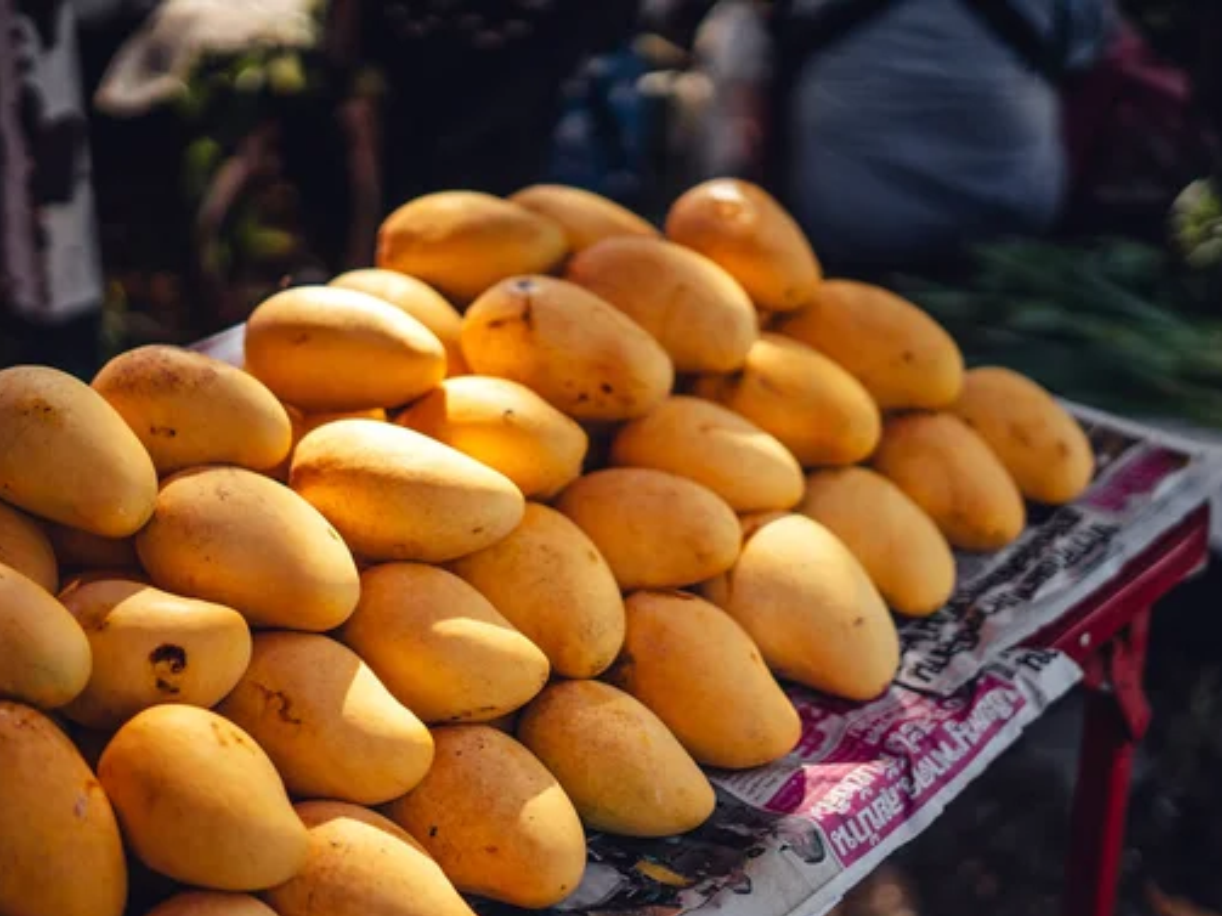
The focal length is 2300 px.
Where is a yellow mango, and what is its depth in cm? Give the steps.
Location: (402, 492)
Opposite edges: (292, 462), (516, 523)
Apparent size = √((516 − 292)² + (523 − 462)²) = 232 px
Physical size ≈ 12.5 cm
Distance from the camera = focal length × physical size ÷ apparent size = 2300 × 12.5 ÷ 232 = 123.9 cm
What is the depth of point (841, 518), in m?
1.451
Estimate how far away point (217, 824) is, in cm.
108.0
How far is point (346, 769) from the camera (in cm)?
115.2
